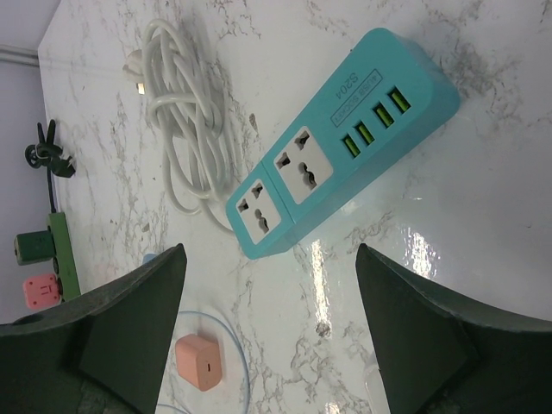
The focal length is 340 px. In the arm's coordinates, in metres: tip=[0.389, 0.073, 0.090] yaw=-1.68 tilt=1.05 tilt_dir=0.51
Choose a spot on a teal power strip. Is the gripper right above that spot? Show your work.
Teal power strip: pixel (345, 142)
Where the gripper would land: (362, 233)
Error right in the image ~ 0.006 m (measured parallel to the ground, though from here the point appears left of the landing spot)
Error up in the image ~ 0.052 m
Image right, in the arm's axes = (cos(yaw), sin(yaw)) = (cos(-1.68), sin(-1.68)) = (-0.109, -0.994)
Image up, in the arm's axes = (-sin(yaw), cos(yaw)) = (0.994, -0.109)
Move = error right * image right + error up * image up = 0.006 * (-0.109, -0.994) + 0.052 * (0.994, -0.109) = (0.051, -0.012) m
New position = tip + move = (0.389, 0.073) + (0.051, -0.012) = (0.440, 0.061) m
Length of the move = sqrt(0.051**2 + (-0.012)**2) = 0.052 m
Lined up (within 0.02 m)? 0.052 >= 0.02, so no
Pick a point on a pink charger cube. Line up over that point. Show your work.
Pink charger cube: pixel (200, 362)
Where the gripper would land: (362, 233)
Error right in the image ~ -0.161 m
Error up in the image ~ -0.139 m
Image right, in the arm's axes = (cos(yaw), sin(yaw)) = (cos(-1.68), sin(-1.68)) = (-0.109, -0.994)
Image up, in the arm's axes = (-sin(yaw), cos(yaw)) = (0.994, -0.109)
Move = error right * image right + error up * image up = -0.161 * (-0.109, -0.994) + (-0.139) * (0.994, -0.109) = (-0.121, 0.175) m
New position = tip + move = (0.389, 0.073) + (-0.121, 0.175) = (0.268, 0.248) m
Length of the move = sqrt((-0.121)**2 + 0.175**2) = 0.213 m
Already lined up (within 0.02 m)? 0.213 >= 0.02, so no
